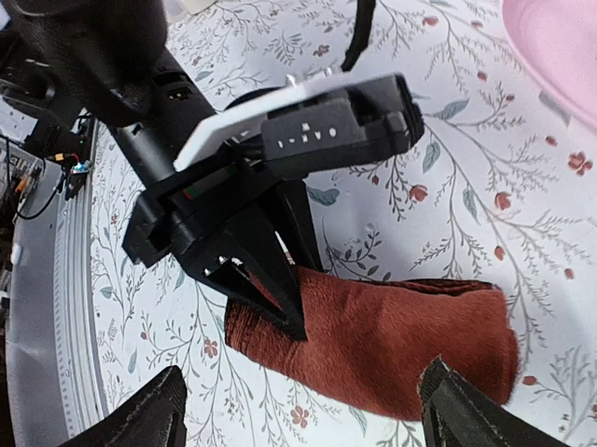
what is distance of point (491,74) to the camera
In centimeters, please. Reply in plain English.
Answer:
The camera is 18.4 centimeters from point (491,74).
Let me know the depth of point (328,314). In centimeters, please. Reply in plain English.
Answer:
Roughly 14.0 centimeters.
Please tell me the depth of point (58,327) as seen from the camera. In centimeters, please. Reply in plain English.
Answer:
About 36.6 centimeters from the camera.
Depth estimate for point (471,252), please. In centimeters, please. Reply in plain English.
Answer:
Close to 16.1 centimeters.
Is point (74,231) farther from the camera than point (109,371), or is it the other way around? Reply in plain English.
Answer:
The farther one is point (74,231).
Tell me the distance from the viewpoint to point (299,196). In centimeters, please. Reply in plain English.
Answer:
Looks like 16.0 centimeters.
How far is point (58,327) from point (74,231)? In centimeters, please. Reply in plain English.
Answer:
The distance is about 15.3 centimeters.
